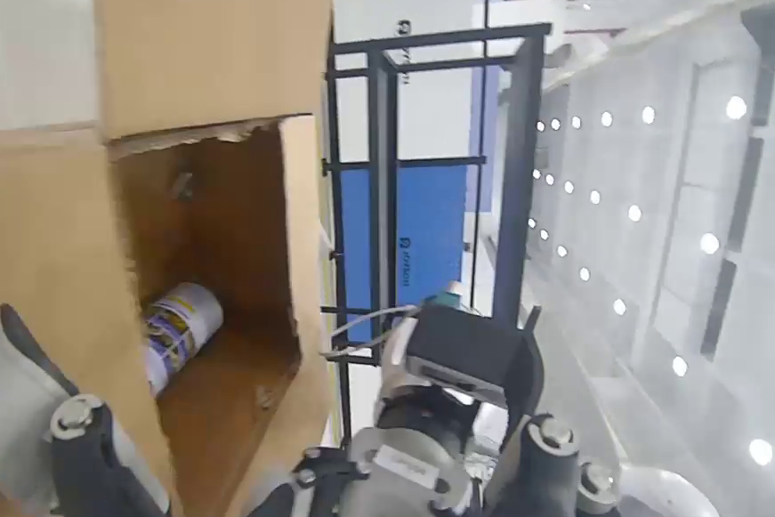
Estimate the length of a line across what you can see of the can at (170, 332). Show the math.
Real span: about 6.1 cm
Endpoints: (146, 310), (195, 355)
Apparent span = sqrt((195 - 146)^2 + (355 - 310)^2) = 67 px
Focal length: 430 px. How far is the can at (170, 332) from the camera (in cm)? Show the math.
Distance = focal length * real span / apparent span = 430 * 6.1 / 67 = 39.1 cm
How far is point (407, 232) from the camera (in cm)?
321.5
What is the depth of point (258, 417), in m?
0.34
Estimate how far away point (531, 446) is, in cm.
7.6
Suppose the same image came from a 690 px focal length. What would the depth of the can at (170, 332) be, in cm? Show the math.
Distance = focal length * real span / apparent span = 690 * 6.1 / 67 = 62.8 cm
